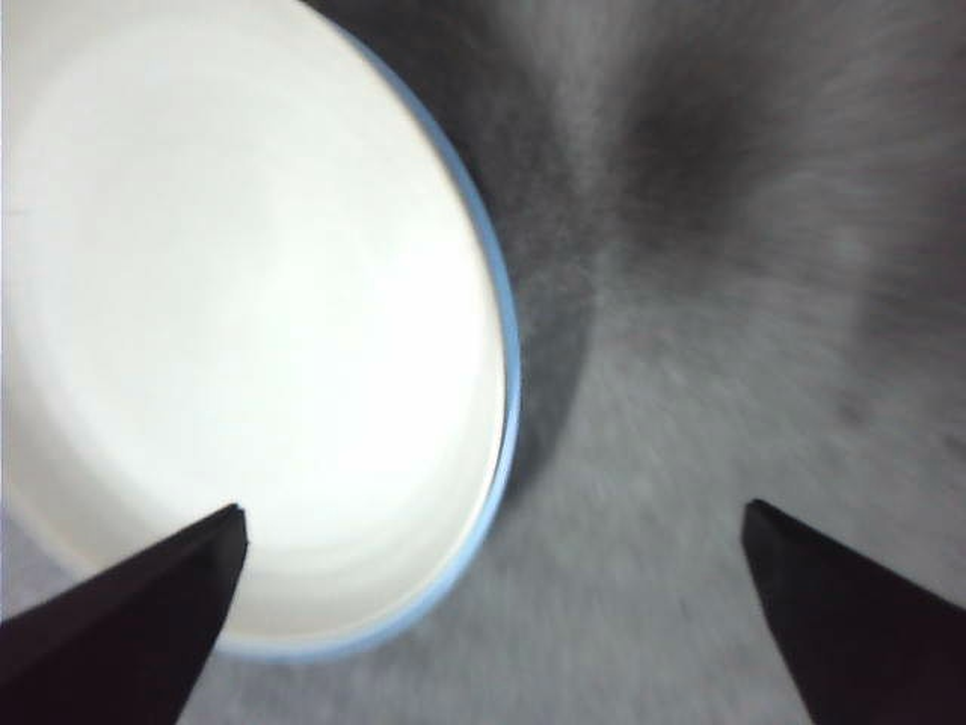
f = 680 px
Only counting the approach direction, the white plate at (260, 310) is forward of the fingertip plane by 4 inches.
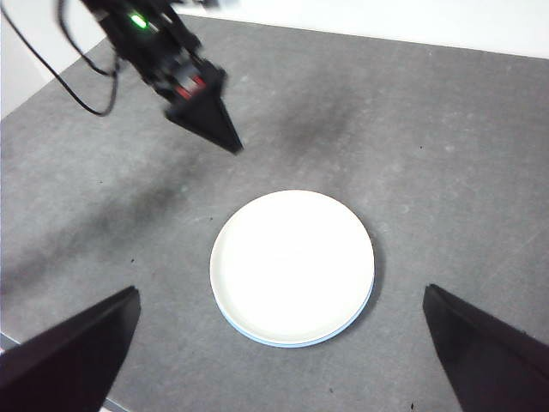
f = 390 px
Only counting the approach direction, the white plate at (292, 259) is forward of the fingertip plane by 13 inches.
